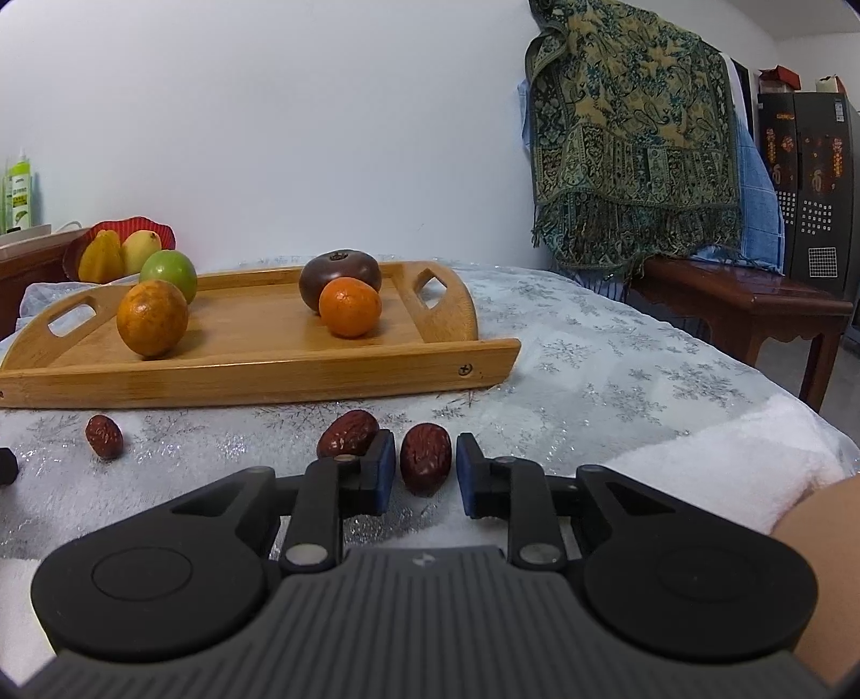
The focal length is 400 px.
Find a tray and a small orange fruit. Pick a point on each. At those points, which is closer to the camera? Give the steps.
Tray: pixel (279, 360), depth ≈ 19.2 cm
Small orange fruit: pixel (350, 304), depth ≈ 25.6 cm
Depths: 19.2 < 25.6
Closer to the camera: tray
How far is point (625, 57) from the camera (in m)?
0.627
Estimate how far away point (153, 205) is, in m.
0.639
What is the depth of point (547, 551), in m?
0.058
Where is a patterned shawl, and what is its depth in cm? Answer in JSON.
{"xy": [634, 163], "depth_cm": 68.8}
